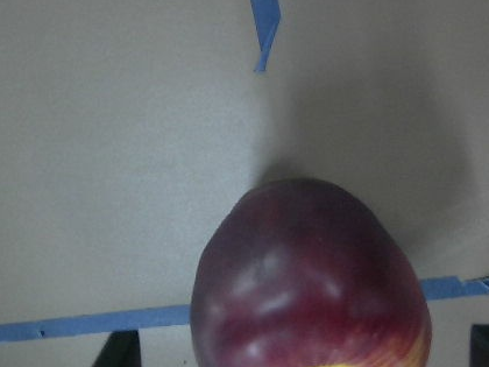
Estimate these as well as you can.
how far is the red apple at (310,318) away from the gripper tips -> roughly 0.9 centimetres
